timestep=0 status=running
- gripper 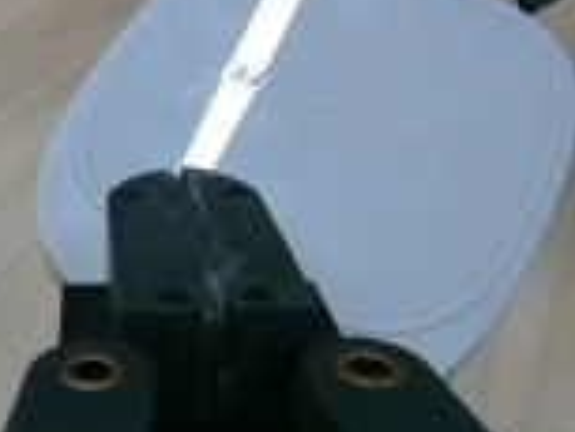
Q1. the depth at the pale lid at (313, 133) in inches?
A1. 5.5 inches

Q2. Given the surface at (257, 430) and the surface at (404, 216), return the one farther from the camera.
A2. The surface at (404, 216)

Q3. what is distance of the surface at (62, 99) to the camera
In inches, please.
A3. 12.0 inches

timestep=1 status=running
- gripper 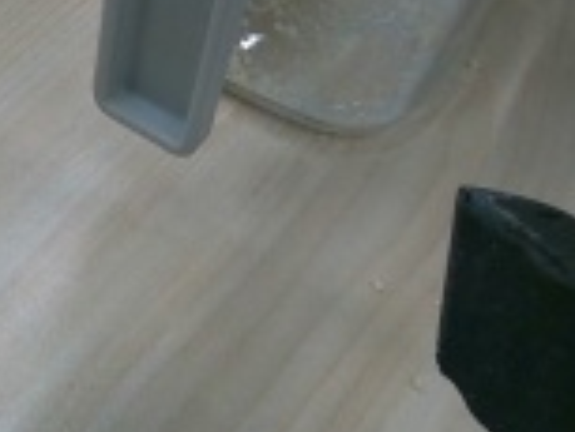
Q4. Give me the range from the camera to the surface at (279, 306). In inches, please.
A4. 6.2 inches

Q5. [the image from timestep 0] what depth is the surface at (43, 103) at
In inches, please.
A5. 11.8 inches

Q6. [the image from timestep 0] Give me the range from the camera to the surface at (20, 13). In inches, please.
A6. 13.2 inches

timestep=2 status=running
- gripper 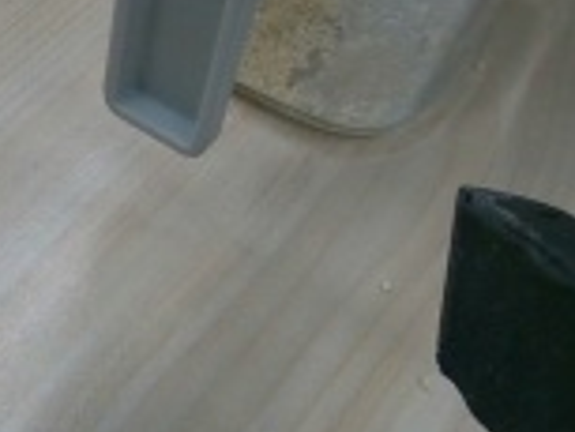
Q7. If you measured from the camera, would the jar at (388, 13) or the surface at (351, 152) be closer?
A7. The jar at (388, 13)

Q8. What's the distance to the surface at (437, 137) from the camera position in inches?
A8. 7.6 inches

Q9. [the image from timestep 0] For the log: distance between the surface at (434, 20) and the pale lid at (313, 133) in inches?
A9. 1.3 inches

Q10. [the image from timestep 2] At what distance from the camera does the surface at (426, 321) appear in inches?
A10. 6.5 inches

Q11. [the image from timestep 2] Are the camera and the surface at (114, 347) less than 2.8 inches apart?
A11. No

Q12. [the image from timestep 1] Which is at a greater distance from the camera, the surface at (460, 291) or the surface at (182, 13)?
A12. The surface at (182, 13)

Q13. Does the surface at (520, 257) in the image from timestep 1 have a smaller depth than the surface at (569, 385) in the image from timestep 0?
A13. Yes

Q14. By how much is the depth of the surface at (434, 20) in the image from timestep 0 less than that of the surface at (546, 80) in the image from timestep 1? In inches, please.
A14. 2.3 inches

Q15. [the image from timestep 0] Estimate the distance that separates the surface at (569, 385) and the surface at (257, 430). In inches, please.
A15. 8.0 inches

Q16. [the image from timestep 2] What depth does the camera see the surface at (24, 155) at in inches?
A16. 6.4 inches

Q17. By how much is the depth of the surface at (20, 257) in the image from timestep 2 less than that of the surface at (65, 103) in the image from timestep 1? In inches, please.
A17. 0.9 inches

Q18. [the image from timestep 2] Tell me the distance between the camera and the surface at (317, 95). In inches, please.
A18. 6.9 inches

